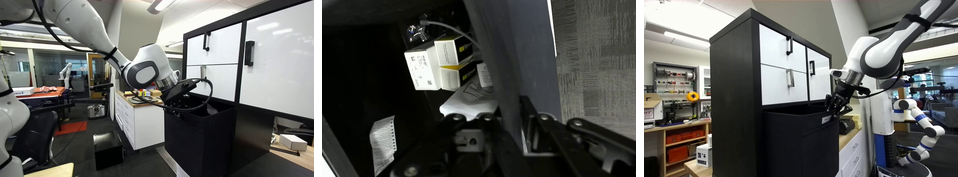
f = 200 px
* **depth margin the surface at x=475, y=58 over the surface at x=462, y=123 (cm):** 24.2
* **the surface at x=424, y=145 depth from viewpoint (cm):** 10.0
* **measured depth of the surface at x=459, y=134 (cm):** 10.9
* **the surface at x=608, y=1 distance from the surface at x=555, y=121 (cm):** 123.7
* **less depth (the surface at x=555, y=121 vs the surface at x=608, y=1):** surface at x=555, y=121
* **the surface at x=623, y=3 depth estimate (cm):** 105.0
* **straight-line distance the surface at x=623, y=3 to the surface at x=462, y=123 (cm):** 128.2
